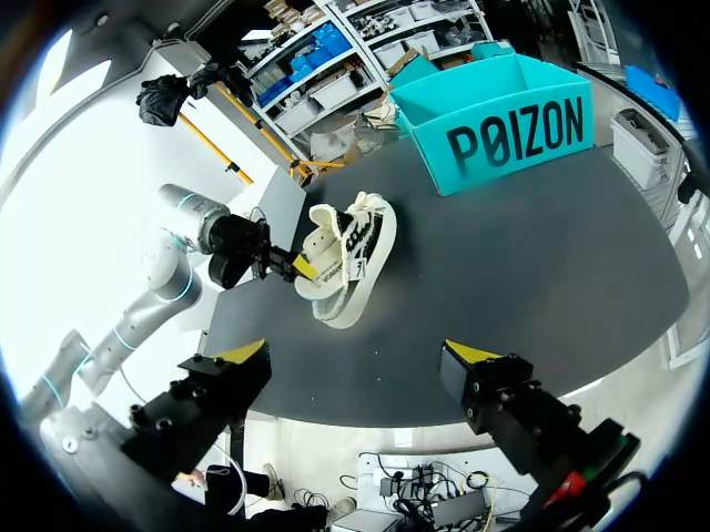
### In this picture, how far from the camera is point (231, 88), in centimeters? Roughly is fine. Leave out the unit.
135

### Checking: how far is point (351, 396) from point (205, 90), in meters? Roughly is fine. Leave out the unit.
2.28

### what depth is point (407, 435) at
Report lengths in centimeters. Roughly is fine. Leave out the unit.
80

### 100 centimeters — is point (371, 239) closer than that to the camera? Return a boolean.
true

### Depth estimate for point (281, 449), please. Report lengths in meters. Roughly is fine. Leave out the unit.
1.04

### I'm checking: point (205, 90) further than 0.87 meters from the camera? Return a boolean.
true

